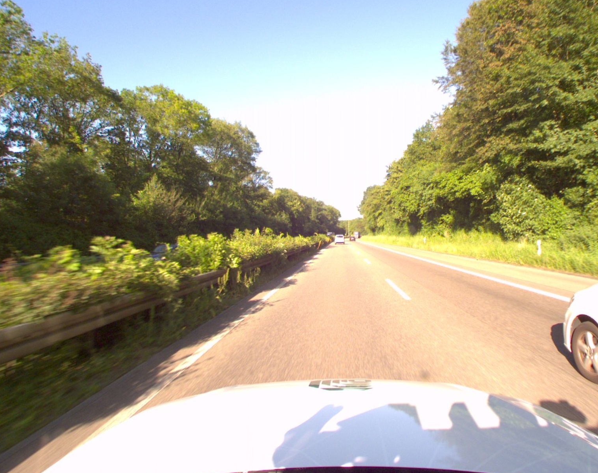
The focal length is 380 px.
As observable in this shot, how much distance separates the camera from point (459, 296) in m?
8.78

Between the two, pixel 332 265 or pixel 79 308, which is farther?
pixel 332 265

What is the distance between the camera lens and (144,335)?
18.4 ft

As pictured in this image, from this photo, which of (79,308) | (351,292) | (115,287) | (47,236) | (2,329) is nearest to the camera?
(2,329)

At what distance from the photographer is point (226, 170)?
3053 inches

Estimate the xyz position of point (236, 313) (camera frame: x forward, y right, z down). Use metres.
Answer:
(7.73, -1.20, 1.50)

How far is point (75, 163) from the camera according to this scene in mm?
30301

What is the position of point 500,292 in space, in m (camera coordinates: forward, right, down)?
(9.07, 5.04, 1.39)

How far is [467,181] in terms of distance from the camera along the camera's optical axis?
90.1ft

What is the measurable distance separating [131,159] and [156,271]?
2930 inches

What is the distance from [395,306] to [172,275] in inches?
175

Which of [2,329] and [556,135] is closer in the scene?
[2,329]

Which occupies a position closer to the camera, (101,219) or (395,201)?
(101,219)

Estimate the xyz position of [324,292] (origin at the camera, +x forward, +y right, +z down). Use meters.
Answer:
(10.13, 0.73, 1.47)

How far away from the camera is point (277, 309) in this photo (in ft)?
26.2

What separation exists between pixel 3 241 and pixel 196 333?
23.1 metres

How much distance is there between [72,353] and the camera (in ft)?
14.3

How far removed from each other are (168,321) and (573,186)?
68.3ft

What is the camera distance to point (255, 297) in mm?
9646

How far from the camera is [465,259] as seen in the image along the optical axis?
828 inches

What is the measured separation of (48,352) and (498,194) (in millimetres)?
24752

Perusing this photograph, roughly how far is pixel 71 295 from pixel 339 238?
217ft

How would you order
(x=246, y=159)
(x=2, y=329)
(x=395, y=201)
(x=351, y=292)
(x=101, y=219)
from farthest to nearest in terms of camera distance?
1. (x=246, y=159)
2. (x=395, y=201)
3. (x=101, y=219)
4. (x=351, y=292)
5. (x=2, y=329)
